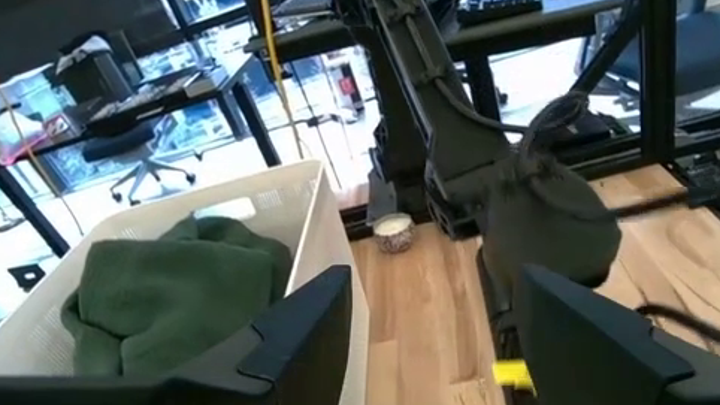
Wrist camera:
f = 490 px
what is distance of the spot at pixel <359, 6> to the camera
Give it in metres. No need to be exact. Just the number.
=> 0.45
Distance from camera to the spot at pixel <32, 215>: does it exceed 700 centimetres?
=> no
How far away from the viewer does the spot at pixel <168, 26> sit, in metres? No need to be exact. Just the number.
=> 3.09
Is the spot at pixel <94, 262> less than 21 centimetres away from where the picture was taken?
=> no
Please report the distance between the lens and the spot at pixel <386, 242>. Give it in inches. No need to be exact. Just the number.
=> 29
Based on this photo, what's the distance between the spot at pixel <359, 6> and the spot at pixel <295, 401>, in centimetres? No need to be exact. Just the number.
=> 44
